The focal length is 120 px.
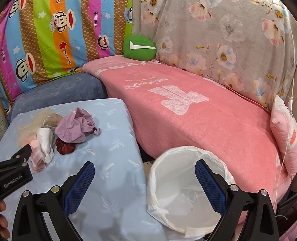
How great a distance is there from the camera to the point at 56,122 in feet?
1.155

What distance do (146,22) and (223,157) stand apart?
1.325m

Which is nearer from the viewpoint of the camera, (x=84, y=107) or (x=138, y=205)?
(x=138, y=205)

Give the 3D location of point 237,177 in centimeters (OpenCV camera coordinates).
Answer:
(26.3, 16.0, 26.6)

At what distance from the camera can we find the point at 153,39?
111.8 centimetres

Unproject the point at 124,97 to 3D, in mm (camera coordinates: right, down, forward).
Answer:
(-113, -112, 583)

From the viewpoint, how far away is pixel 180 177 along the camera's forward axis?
41.7 centimetres

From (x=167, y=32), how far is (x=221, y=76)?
0.607 m

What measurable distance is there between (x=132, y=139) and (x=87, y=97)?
1.829ft

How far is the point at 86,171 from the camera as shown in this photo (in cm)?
8.8

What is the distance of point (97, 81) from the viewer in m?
0.782

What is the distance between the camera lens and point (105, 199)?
8.69 inches

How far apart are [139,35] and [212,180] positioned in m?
1.410

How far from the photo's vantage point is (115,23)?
897 millimetres

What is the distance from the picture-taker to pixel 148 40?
112.2cm

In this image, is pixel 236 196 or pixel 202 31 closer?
pixel 236 196

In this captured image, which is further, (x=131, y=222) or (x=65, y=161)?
(x=65, y=161)
